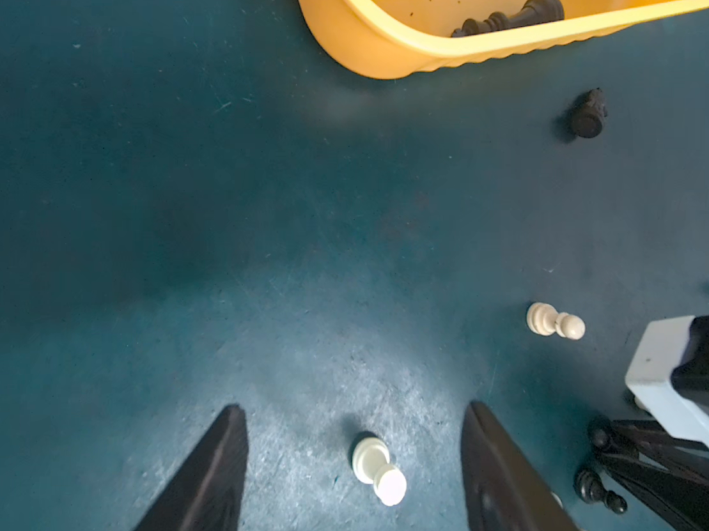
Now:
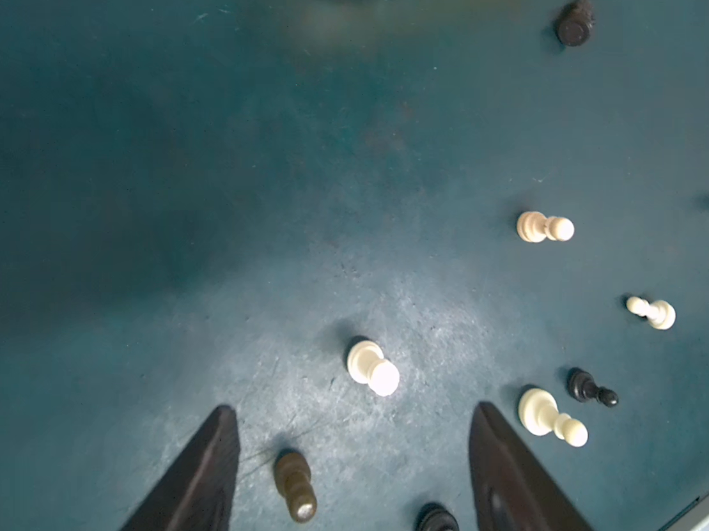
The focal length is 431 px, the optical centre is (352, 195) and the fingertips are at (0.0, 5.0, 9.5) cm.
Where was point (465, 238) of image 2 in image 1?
[475, 330]
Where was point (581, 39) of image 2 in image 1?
[594, 132]
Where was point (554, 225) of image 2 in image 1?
[565, 322]
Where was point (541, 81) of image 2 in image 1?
[553, 171]
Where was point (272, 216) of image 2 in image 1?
[283, 305]
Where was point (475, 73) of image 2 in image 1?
[489, 163]
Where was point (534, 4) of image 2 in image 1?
[547, 95]
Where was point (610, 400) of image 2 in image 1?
[618, 507]
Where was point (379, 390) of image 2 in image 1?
[385, 499]
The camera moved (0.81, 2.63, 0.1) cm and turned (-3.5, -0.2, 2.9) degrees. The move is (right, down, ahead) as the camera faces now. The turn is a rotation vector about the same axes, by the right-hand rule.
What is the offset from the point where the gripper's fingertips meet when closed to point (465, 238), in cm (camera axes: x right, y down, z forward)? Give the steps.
In image 1: (475, 330)
Lens distortion: small, but non-square pixels can throw off triangulation
Depth by eye: about 22.1 cm
Right of the camera = (x - centre x) * depth / focal length = (465 - 352) * 22.1 / 431 = 5.8 cm
Down from the camera = (y - centre y) * depth / focal length = (238 - 195) * 22.1 / 431 = 2.2 cm
Offset = (right, down, depth) - fingertips = (5.8, 2.2, 22.1) - (0.0, 5.0, 9.5) = (5.8, -2.8, 12.6) cm
Between the fingers? no
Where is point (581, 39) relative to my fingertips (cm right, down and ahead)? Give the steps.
In image 1: (594, 132)
Lens distortion: small, but non-square pixels can throw off triangulation
Depth by eye: about 24.5 cm
Right of the camera: about 13.1 cm
Down from the camera: about -8.3 cm
Offset = (right, down, depth) - fingertips = (13.1, -8.3, 24.5) - (0.0, 5.0, 9.5) = (13.1, -13.3, 15.0) cm
Between the fingers? no
